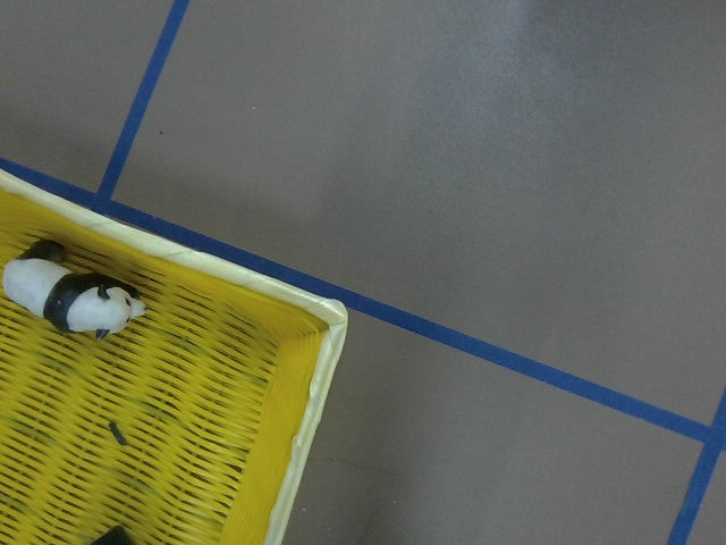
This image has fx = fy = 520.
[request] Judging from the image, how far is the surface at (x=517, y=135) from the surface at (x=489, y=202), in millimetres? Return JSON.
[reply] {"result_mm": 44}
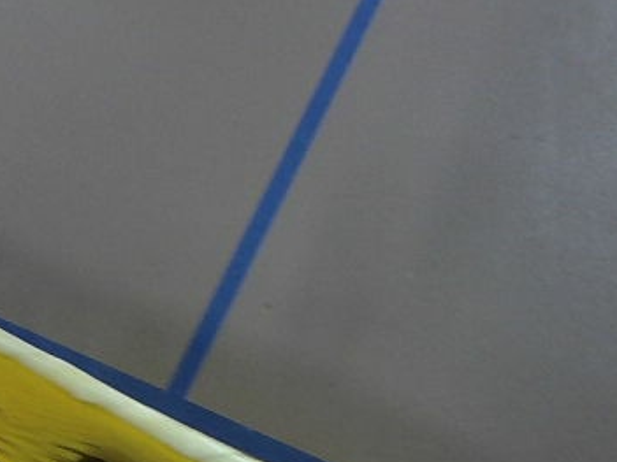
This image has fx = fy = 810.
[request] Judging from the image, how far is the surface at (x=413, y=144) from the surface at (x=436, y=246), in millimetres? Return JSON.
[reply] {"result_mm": 49}
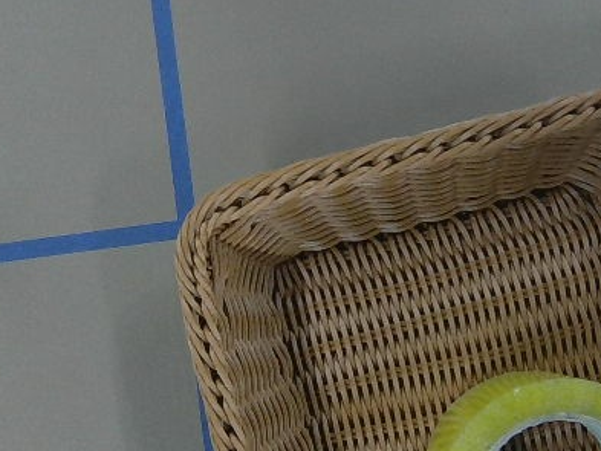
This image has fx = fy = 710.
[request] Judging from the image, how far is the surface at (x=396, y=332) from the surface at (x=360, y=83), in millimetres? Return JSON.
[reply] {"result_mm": 135}
